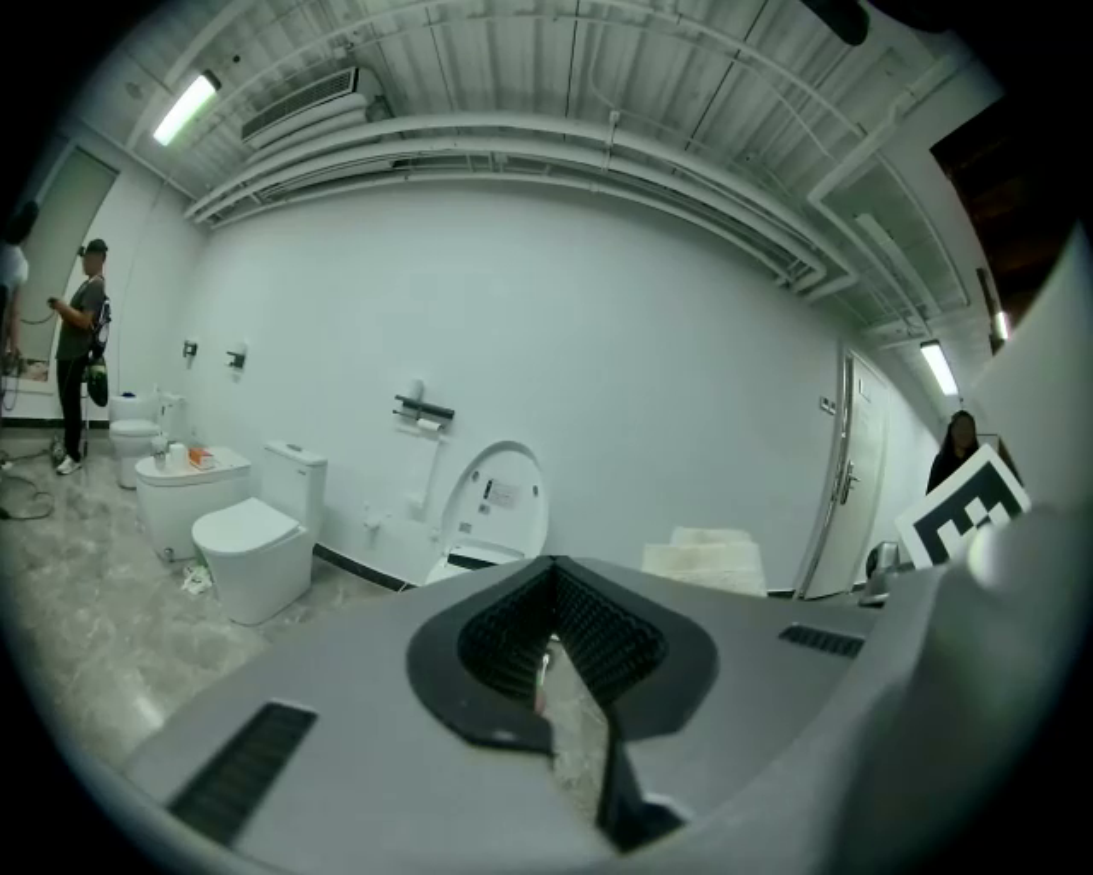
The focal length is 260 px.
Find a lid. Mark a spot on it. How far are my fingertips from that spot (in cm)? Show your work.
Where the fingertips would meet: pixel (565, 553), depth ~ 11.0 cm
Lid: pixel (499, 511), depth ~ 105.3 cm
Forward = object depth - fingertip depth = 105.3 - 11.0 = 94.3 cm
Right of the fingertips ~ -21.1 cm
Down from the fingertips ~ 27.1 cm
Straight-line distance = sqrt(forward**2 + right**2 + down**2) = sqrt(94.3**2 + (-21.1)**2 + 27.1**2) = 100.4 cm
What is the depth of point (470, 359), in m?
1.240
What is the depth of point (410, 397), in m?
1.141
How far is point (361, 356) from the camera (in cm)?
122.4
